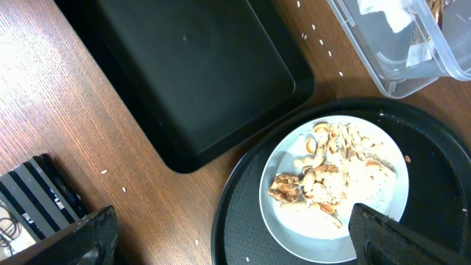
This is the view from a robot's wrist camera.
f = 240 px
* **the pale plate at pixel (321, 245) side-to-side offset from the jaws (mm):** right by 113
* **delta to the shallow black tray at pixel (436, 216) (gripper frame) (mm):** right by 272, down by 171, forward by 169
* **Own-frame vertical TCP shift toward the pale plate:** down
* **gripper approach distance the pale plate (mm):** 145
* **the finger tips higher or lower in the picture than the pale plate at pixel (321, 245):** higher
